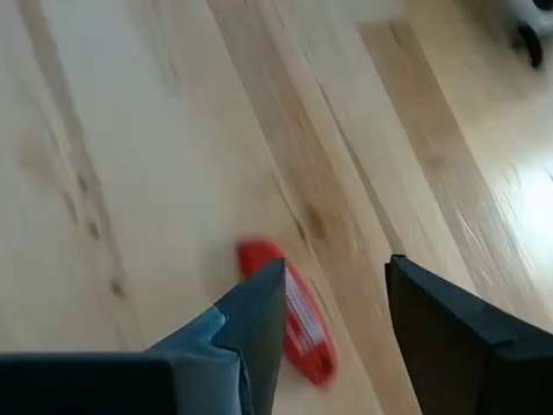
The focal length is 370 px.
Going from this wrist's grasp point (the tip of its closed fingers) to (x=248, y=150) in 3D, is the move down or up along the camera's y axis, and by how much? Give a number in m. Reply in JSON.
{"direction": "up", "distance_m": 0.048}

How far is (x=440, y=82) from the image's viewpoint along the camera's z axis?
0.24 metres

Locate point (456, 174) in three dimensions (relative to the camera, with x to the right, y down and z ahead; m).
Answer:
(0.116, -0.021, 0.232)

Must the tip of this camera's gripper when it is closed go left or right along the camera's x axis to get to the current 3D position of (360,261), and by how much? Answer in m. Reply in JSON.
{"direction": "right", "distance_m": 0.027}

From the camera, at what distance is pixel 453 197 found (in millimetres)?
227

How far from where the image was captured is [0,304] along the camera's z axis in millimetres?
154

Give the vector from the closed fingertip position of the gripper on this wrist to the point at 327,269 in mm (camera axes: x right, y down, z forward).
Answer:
(8, 14, 86)

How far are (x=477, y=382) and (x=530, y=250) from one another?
22.4cm

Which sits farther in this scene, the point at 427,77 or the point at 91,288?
the point at 427,77

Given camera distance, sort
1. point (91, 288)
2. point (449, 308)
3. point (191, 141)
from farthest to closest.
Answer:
point (191, 141)
point (91, 288)
point (449, 308)

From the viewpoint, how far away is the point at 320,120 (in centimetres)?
21.2

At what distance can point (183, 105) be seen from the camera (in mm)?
192

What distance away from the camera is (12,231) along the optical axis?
161 millimetres

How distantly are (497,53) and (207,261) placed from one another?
0.849 ft

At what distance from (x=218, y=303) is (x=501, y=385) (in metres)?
0.05

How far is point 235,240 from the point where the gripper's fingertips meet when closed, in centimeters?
8.6

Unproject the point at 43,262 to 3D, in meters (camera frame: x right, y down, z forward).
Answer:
(-0.097, 0.023, 0.161)

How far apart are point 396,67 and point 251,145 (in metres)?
0.12

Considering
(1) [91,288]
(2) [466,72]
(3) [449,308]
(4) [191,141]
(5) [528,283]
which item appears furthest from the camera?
(2) [466,72]

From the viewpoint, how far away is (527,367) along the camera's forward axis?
0.05 metres

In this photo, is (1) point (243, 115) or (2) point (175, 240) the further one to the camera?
(1) point (243, 115)

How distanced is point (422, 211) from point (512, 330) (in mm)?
166

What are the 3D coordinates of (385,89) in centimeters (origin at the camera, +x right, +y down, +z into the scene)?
(6.9, -7.4, 23.0)

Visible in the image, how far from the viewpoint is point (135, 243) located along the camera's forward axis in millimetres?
172

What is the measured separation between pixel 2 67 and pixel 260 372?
182 millimetres

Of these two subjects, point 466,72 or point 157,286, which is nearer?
point 157,286

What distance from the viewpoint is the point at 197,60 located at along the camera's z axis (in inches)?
7.85
